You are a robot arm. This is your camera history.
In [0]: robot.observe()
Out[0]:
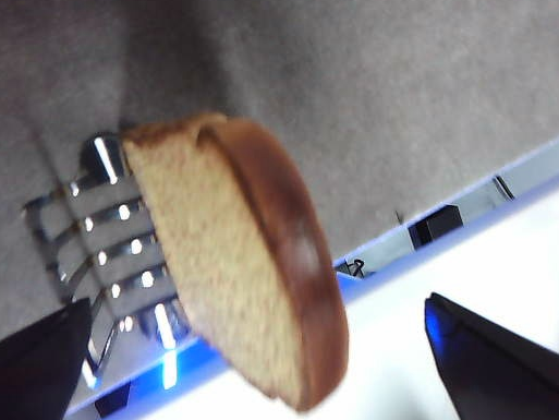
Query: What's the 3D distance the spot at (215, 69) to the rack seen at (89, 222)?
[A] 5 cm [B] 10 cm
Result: B
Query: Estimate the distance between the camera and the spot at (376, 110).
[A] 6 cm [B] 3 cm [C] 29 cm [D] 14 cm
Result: C
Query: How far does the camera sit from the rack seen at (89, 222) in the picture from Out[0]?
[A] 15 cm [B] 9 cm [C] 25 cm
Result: C
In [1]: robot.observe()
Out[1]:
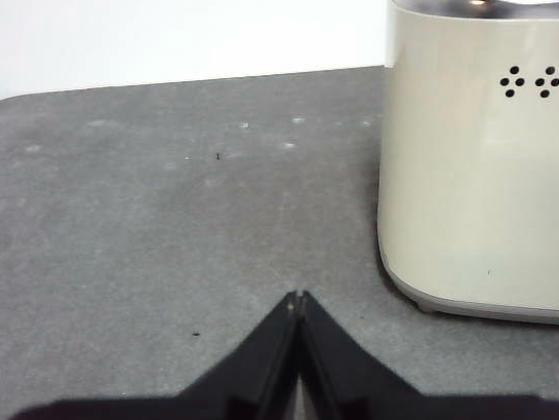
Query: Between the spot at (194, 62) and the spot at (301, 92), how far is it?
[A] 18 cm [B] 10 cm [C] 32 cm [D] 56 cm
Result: A
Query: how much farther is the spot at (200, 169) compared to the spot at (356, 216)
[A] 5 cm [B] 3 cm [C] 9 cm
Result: C
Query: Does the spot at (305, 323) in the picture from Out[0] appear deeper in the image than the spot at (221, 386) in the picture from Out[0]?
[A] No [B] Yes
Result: A
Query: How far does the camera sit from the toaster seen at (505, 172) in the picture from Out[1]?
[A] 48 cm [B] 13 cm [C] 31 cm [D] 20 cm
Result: D
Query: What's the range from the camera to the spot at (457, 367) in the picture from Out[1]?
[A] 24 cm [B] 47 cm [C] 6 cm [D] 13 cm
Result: A
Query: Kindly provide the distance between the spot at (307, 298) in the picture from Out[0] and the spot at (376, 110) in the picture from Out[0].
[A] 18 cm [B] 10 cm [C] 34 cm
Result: A
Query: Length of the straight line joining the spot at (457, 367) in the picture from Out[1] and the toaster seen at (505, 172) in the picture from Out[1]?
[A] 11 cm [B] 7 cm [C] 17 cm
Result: A
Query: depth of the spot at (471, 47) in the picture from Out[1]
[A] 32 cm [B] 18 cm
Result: B
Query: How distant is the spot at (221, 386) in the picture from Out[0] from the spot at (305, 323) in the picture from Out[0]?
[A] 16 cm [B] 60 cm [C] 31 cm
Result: A
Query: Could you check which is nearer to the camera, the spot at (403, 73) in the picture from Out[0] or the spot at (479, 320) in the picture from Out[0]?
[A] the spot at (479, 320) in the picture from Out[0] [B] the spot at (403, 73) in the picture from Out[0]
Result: A
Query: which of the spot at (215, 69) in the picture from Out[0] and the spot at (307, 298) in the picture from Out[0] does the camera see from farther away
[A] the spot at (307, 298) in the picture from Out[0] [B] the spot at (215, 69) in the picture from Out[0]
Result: B
